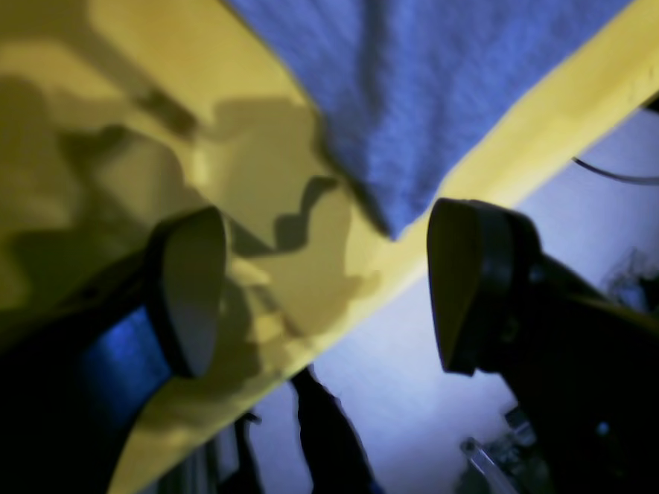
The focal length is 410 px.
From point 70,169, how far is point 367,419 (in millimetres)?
1432

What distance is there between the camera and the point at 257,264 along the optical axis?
0.605ft

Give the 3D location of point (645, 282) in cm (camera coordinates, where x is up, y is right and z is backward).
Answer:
(-12.5, 111.1, -139.5)

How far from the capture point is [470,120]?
0.558 feet

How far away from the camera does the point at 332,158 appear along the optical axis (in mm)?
170

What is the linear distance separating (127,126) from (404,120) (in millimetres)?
104

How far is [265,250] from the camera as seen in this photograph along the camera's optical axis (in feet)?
0.599

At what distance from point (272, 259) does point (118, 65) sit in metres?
0.094

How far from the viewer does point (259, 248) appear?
18.1 centimetres

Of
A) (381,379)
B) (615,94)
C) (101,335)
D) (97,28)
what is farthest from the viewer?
(381,379)

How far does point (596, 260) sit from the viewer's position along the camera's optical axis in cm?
130.2

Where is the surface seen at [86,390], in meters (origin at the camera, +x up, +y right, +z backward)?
(-0.024, -0.040, -0.067)

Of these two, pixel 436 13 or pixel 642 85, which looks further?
pixel 642 85

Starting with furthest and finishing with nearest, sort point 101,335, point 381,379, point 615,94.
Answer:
point 381,379 > point 615,94 > point 101,335

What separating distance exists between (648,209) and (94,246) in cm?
155.9

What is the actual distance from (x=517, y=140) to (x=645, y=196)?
1.370m

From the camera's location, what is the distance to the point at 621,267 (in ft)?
4.387

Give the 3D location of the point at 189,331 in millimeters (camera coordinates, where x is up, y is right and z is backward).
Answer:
(-19, -31, -90)

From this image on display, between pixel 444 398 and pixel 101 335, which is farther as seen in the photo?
pixel 444 398

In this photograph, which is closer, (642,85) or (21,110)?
(21,110)

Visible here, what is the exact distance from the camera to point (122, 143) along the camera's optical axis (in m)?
0.148

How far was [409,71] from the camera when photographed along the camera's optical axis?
15.8 cm

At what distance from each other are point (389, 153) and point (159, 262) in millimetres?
112
